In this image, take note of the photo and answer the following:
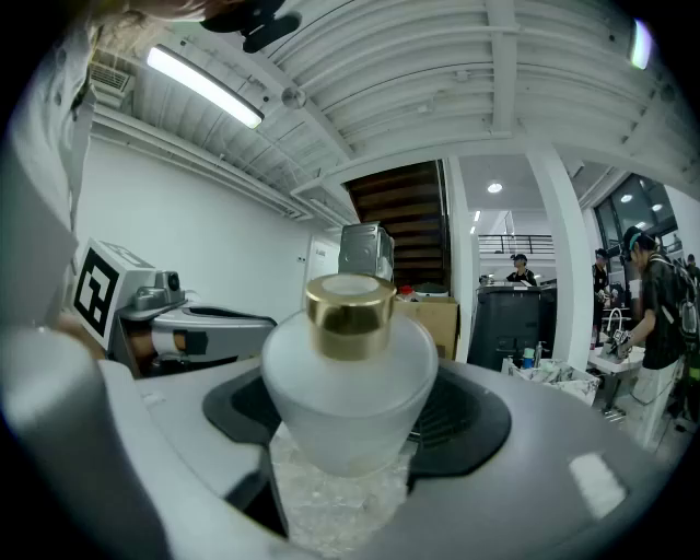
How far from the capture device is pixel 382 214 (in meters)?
2.399

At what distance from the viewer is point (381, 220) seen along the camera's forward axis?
2.451 metres

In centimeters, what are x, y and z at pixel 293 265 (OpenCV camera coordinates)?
(-115.9, -21.0, 307.0)

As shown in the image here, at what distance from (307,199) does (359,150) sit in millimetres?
1145

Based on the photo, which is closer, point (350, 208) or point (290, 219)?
point (350, 208)

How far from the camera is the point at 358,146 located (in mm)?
1631

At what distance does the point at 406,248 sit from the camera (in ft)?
9.290

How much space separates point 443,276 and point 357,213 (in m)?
1.915

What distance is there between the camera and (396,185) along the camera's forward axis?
2.006 meters

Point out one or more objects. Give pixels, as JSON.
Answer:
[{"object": "frosted white bottle", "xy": [350, 377]}, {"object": "gold cap", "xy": [347, 314]}]

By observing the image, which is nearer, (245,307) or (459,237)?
(459,237)

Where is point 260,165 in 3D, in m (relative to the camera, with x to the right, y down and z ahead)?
(-1.340, -1.597, 1.933)

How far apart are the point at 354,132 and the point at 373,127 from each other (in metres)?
0.211

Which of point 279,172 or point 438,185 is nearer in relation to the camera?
point 438,185

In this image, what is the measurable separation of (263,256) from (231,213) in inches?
32.90

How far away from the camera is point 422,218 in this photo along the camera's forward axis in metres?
2.252

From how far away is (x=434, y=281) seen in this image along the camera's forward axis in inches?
115.97

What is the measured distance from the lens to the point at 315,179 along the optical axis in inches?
76.26
